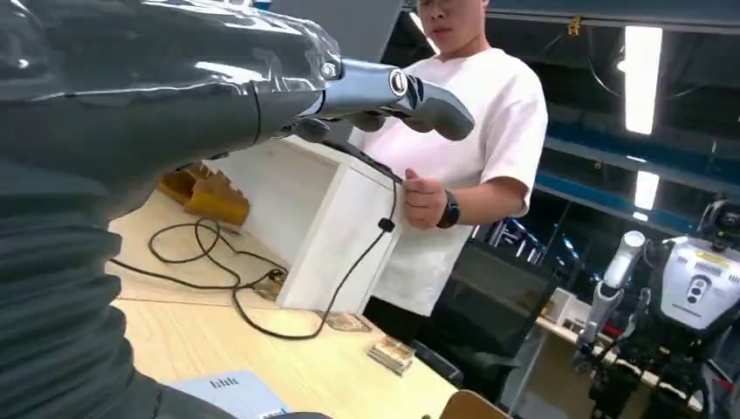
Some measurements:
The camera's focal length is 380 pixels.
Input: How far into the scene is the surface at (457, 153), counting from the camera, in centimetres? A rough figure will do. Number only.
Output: 82
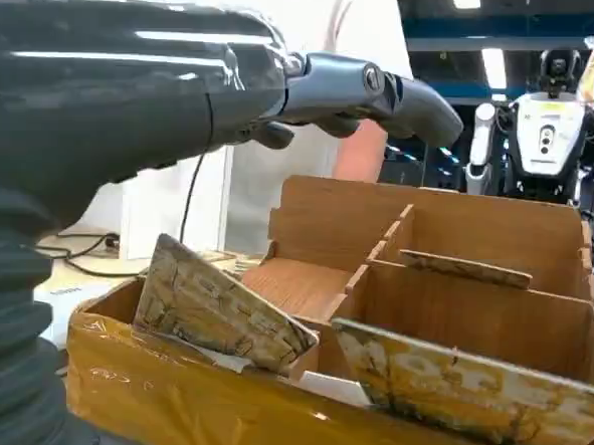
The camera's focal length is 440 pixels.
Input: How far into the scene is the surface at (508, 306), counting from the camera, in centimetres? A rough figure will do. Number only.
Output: 18
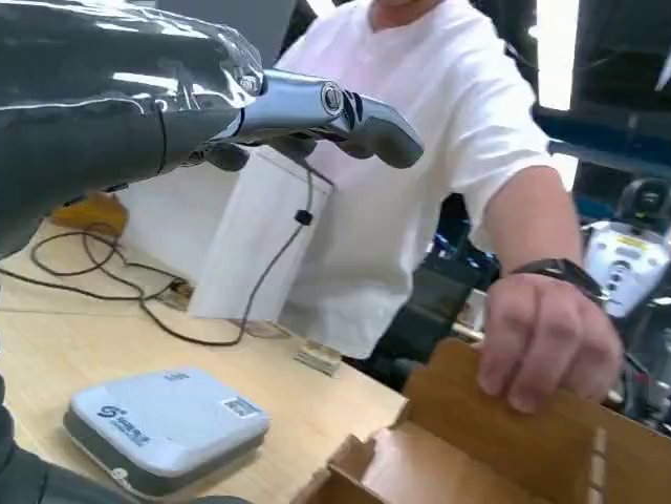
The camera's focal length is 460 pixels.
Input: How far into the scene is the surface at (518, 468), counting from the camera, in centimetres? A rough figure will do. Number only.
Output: 28
